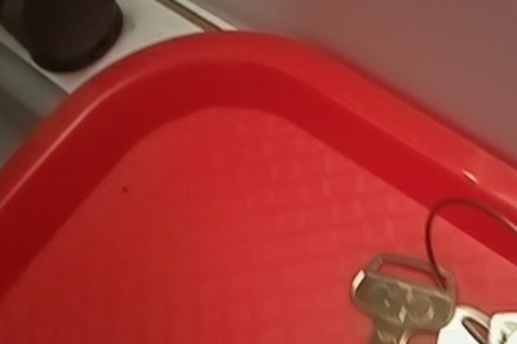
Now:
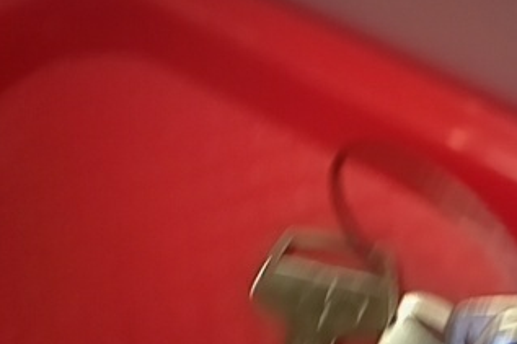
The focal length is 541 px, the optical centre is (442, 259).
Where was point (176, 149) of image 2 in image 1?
[298, 185]
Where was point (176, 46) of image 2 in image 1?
[307, 111]
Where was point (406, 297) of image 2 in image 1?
[459, 307]
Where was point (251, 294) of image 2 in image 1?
[349, 295]
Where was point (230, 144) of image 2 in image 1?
[339, 186]
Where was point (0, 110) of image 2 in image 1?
[158, 138]
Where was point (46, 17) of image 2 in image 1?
[207, 75]
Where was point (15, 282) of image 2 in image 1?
[165, 270]
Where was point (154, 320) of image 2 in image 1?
[273, 307]
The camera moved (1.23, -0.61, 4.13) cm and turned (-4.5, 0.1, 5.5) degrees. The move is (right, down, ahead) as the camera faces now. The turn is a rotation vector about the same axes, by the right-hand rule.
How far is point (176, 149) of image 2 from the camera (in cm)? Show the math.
In image 1: (298, 185)
Lens distortion: too large to triangulate
Depth ~ 11.4 cm
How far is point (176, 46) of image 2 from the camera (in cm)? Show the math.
In image 1: (307, 111)
Lens distortion: too large to triangulate
Depth ~ 11.2 cm
